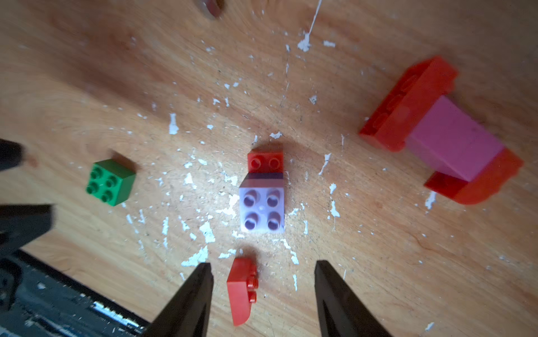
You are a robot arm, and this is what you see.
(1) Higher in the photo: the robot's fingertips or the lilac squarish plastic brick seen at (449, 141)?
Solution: The lilac squarish plastic brick seen at (449, 141).
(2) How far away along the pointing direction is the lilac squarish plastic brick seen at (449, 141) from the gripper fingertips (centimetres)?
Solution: 6.8 cm.
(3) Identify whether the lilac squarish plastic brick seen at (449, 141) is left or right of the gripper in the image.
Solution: Right.
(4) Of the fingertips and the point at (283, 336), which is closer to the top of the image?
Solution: The fingertips.
